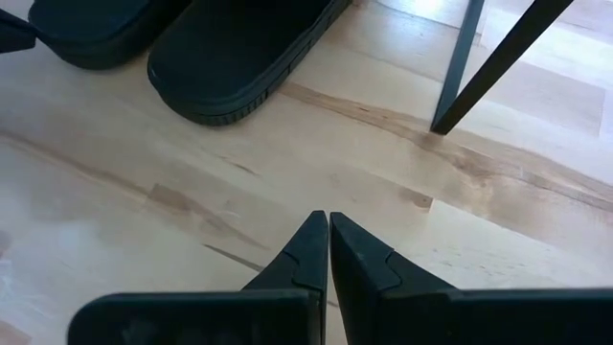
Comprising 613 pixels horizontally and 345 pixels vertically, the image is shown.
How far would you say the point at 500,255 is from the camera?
0.196 meters

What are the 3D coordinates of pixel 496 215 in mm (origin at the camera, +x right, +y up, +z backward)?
(125, -28, -204)

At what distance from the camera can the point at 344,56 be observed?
0.245m

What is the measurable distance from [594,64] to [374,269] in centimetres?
28.9

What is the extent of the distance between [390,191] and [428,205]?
0.087 ft

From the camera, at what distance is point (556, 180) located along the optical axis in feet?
0.691

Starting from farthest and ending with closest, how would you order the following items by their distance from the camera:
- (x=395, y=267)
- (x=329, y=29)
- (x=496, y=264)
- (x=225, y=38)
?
1. (x=329, y=29)
2. (x=225, y=38)
3. (x=496, y=264)
4. (x=395, y=267)

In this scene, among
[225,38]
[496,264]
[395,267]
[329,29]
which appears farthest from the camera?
[329,29]

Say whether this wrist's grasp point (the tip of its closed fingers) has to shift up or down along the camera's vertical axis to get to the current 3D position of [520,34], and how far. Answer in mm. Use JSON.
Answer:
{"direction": "up", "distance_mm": 75}

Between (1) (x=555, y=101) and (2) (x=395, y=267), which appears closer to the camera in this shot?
(2) (x=395, y=267)

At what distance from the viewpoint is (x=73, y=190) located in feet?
0.704

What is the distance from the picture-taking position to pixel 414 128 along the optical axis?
0.224 m

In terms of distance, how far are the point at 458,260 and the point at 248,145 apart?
15.7 cm

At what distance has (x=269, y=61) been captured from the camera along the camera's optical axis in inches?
8.23

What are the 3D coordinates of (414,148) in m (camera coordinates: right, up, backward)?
(0.076, 0.017, -0.220)

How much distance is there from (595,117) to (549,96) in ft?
0.110

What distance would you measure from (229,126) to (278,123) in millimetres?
35

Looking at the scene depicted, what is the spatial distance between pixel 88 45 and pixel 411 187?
0.802 feet

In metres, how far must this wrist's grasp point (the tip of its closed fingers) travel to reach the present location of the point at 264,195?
0.108

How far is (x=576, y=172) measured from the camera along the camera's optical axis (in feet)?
0.697

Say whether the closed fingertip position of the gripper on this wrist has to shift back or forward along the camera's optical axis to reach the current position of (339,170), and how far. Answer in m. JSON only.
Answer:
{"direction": "forward", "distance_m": 0.106}

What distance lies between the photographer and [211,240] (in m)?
0.202

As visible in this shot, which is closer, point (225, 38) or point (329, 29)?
point (225, 38)

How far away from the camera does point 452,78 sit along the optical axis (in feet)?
0.775

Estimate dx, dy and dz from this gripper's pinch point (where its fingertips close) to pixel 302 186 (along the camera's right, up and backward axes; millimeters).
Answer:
(-12, 9, -103)

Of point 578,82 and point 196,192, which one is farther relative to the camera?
point 578,82

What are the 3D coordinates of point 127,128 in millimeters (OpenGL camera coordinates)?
(-129, 32, -228)
